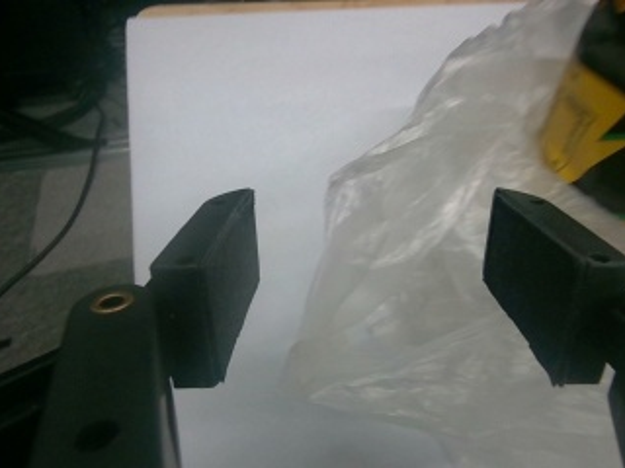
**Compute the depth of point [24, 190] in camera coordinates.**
It's roughly 44.4 inches from the lens.

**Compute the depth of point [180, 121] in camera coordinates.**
It's roughly 10.3 inches from the lens.

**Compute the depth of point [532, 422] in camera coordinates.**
It's roughly 5.7 inches from the lens.

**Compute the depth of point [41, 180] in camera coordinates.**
It's roughly 45.3 inches from the lens.

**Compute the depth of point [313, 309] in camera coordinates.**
It's roughly 7.1 inches from the lens.

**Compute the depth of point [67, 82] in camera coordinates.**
It's roughly 52.5 inches from the lens.

